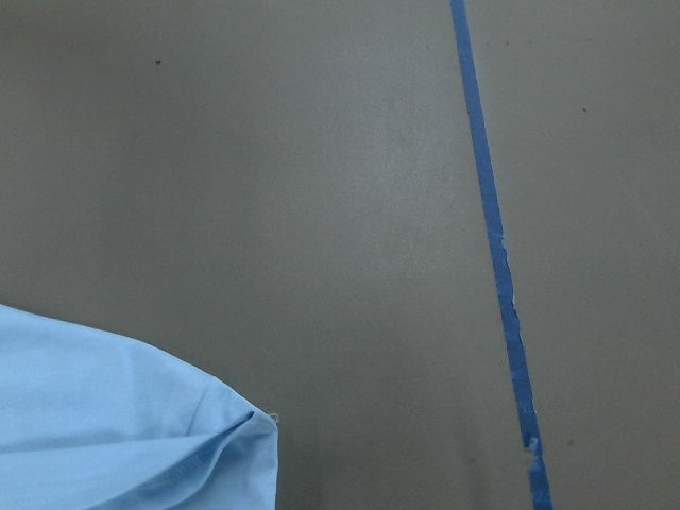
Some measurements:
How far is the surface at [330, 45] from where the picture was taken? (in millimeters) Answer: 351 millimeters
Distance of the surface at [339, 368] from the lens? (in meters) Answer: 0.281 meters
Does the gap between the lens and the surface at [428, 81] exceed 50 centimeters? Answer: nope
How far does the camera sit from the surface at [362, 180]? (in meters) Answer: 0.319 meters
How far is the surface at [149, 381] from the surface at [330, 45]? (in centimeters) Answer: 25.4 centimeters
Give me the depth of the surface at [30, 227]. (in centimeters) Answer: 30.4 centimeters
